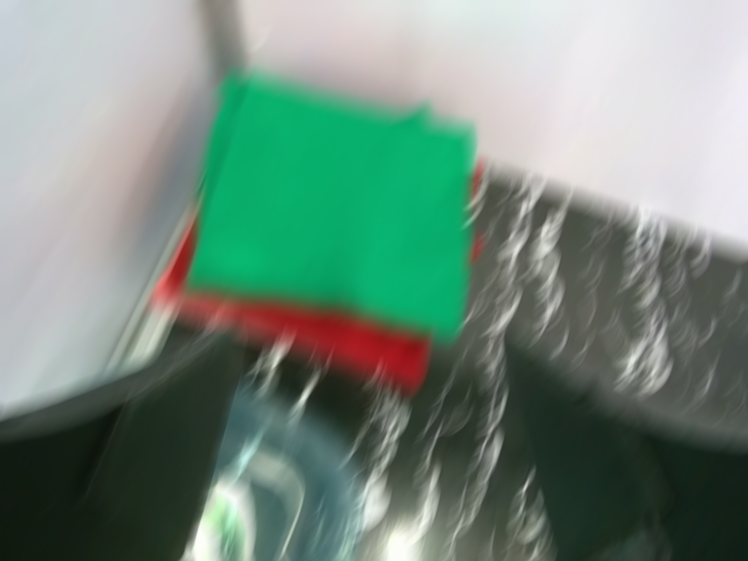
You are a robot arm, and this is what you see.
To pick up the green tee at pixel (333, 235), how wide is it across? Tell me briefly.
Roughly 22.7 cm.

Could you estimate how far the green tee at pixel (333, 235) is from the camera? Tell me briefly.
Somewhere near 36.7 cm.

